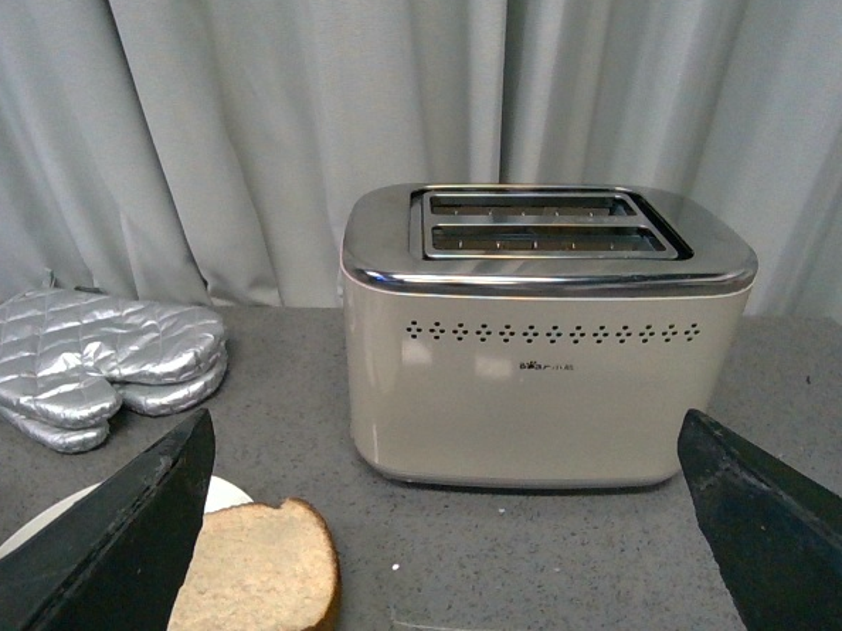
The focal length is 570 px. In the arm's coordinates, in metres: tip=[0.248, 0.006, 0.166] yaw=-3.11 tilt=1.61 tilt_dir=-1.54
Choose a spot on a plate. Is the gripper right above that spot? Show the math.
Plate: at (223, 495)
Spot straight below the gripper: below the picture
Gap right in the picture ~ -0.134 m
Gap up in the picture ~ 0.206 m
Picture right, in the arm's axes = (cos(yaw), sin(yaw)) = (cos(-3.11), sin(-3.11)) = (-1.000, -0.032)
Picture up, in the arm's axes = (-sin(yaw), cos(yaw)) = (0.032, -1.000)
Move = gap right * picture right + gap up * picture up = -0.134 * (-1.000, -0.032) + 0.206 * (0.032, -1.000) = (0.141, -0.202) m
New position = tip + move = (0.248, 0.006) + (0.141, -0.202) = (0.389, -0.196) m
Length of the move = sqrt(0.141**2 + (-0.202)**2) = 0.246 m
Lined up (within 0.02 m)? 0.246 >= 0.02, so no
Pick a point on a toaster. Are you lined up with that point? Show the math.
Toaster: at (537, 332)
Spot straight below the gripper: below the picture
Gap right in the picture ~ 0.074 m
Gap up in the picture ~ 0.203 m
Picture right, in the arm's axes = (cos(yaw), sin(yaw)) = (cos(-3.11), sin(-3.11)) = (-1.000, -0.032)
Picture up, in the arm's axes = (-sin(yaw), cos(yaw)) = (0.032, -1.000)
Move = gap right * picture right + gap up * picture up = 0.074 * (-1.000, -0.032) + 0.203 * (0.032, -1.000) = (-0.068, -0.205) m
New position = tip + move = (0.248, 0.006) + (-0.068, -0.205) = (0.180, -0.199) m
Length of the move = sqrt((-0.068)**2 + (-0.205)**2) = 0.216 m
Lined up (within 0.02 m)? 0.216 >= 0.02, so no
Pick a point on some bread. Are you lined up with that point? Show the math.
Bread: at (264, 566)
Spot straight below the gripper: below the picture
Gap right in the picture ~ -0.089 m
Gap up in the picture ~ 0.140 m
Picture right, in the arm's axes = (cos(yaw), sin(yaw)) = (cos(-3.11), sin(-3.11)) = (-1.000, -0.032)
Picture up, in the arm's axes = (-sin(yaw), cos(yaw)) = (0.032, -1.000)
Move = gap right * picture right + gap up * picture up = -0.089 * (-1.000, -0.032) + 0.140 * (0.032, -1.000) = (0.093, -0.137) m
New position = tip + move = (0.248, 0.006) + (0.093, -0.137) = (0.341, -0.131) m
Length of the move = sqrt(0.093**2 + (-0.137)**2) = 0.166 m
Lined up (within 0.02 m)? 0.166 >= 0.02, so no
